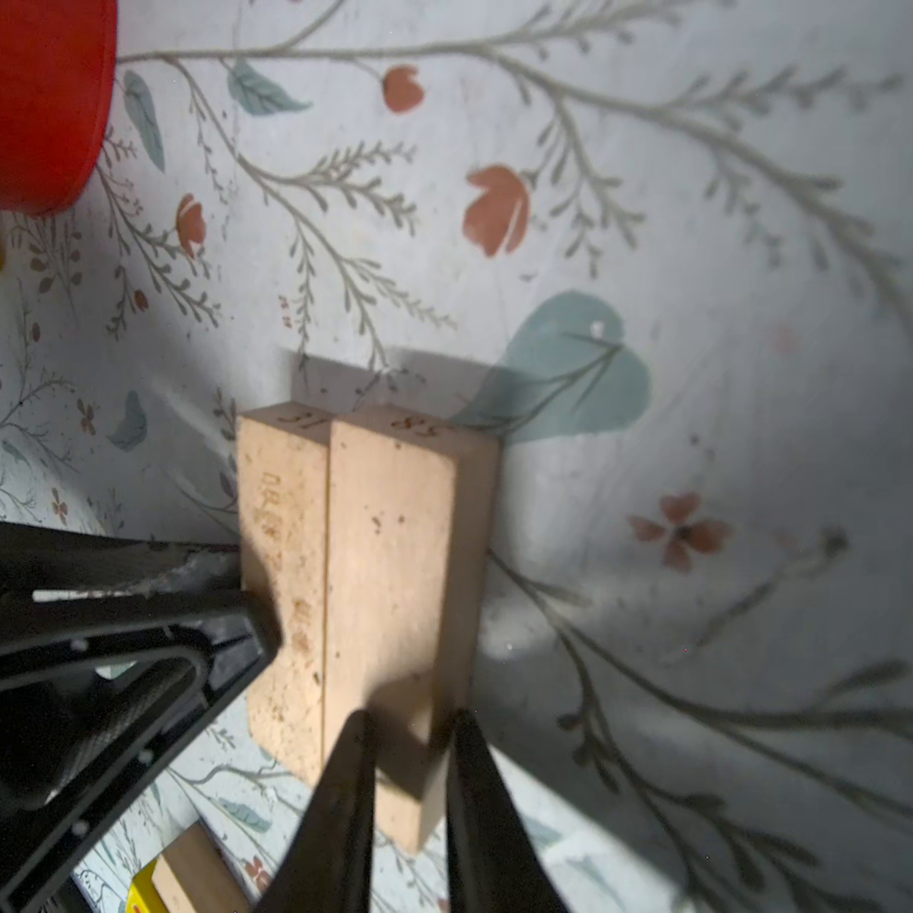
how far is the hand from the plain tan plank seen at 411,483 at the finger tips

4.8 centimeters.

